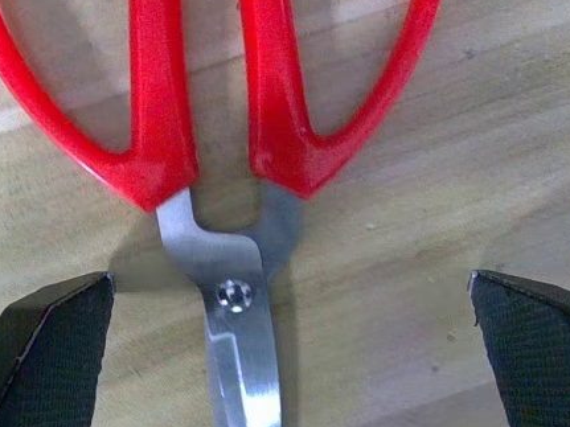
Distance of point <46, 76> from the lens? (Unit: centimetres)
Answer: 9.5 centimetres
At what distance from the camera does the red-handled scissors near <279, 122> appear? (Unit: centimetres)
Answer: 9.6 centimetres
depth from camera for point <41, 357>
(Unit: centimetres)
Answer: 6.7 centimetres
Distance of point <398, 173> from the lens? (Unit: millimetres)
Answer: 107 millimetres
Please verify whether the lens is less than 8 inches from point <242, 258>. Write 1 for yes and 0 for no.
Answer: 1
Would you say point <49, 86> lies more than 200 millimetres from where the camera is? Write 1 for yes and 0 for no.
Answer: 0
